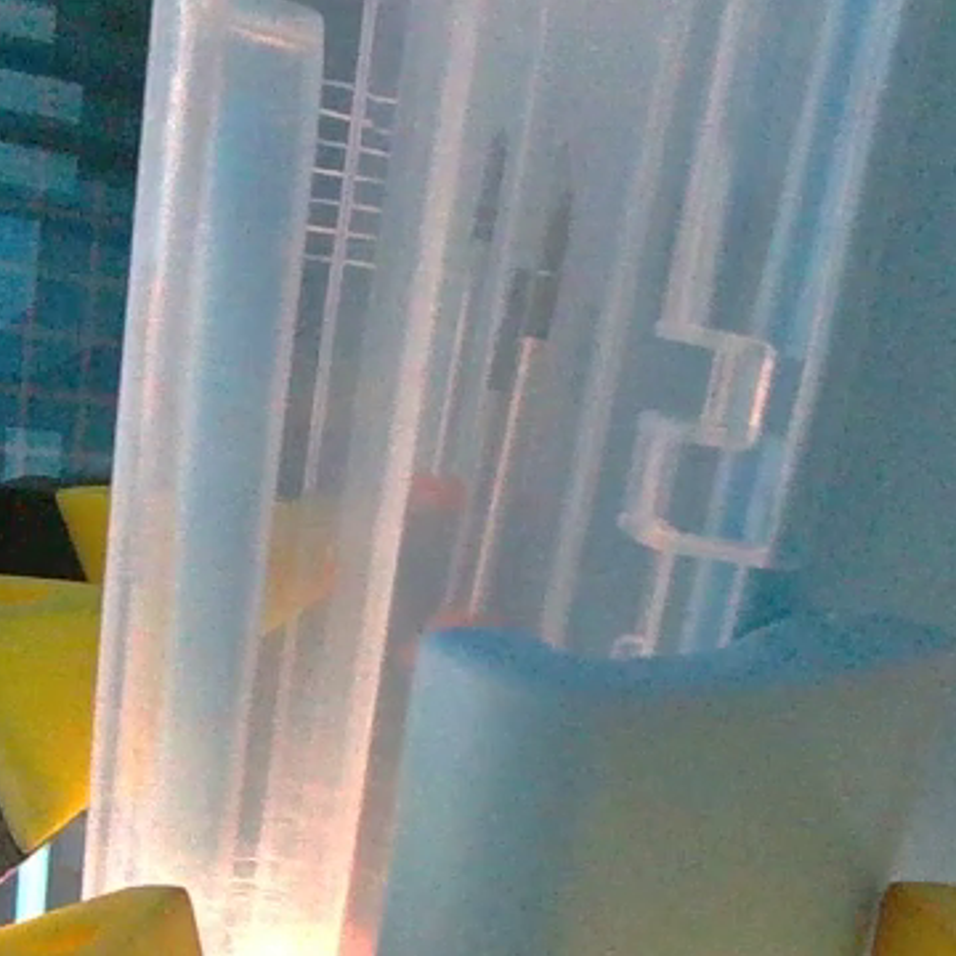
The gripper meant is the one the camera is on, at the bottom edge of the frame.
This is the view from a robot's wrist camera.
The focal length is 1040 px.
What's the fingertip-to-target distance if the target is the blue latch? 2.3 cm
